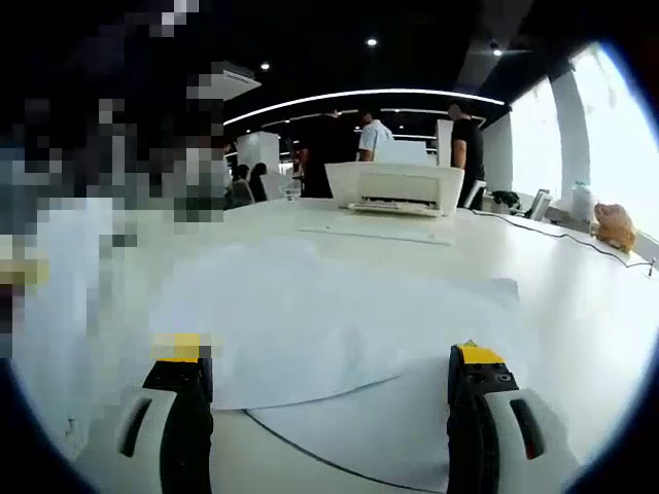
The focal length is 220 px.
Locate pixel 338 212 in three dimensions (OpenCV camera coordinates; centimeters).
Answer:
(2.3, -10.9, 61.4)

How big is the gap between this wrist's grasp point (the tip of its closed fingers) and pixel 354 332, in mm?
13

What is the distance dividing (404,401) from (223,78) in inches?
132.42

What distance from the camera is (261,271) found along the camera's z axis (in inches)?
9.40

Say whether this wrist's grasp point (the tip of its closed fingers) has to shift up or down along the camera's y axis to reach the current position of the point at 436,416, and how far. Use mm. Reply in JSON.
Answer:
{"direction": "down", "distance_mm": 24}

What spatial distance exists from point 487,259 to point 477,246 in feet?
0.22

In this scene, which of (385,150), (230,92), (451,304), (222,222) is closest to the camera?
(451,304)

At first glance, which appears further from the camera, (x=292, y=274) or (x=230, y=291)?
(x=292, y=274)

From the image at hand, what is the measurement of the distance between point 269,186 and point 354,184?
1.00 meters

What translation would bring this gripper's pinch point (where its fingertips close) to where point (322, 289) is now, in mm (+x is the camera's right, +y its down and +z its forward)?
(-18, -19, 72)

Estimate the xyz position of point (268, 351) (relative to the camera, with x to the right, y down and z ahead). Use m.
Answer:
(-0.039, 0.063, 0.122)

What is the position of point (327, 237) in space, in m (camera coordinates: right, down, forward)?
(-0.004, -0.023, 0.370)

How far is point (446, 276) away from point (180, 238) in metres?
0.50

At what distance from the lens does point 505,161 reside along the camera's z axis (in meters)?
3.02

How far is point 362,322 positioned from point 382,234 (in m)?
0.26

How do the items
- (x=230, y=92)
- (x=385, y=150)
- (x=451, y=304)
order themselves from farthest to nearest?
(x=230, y=92)
(x=385, y=150)
(x=451, y=304)

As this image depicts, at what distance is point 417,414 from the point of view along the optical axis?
0.07 meters

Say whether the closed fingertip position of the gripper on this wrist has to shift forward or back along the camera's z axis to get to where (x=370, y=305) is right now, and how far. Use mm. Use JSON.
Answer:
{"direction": "forward", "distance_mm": 44}

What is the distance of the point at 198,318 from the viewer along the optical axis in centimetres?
14.8

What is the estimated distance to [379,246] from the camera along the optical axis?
12.53 inches

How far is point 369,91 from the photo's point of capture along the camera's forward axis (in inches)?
118.75

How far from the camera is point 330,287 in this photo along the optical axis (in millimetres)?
202

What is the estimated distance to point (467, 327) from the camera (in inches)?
5.15

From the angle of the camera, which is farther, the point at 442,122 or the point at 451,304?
the point at 442,122

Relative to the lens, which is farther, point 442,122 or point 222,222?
point 442,122

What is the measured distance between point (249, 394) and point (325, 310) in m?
0.09

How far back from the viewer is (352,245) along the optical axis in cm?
32.5
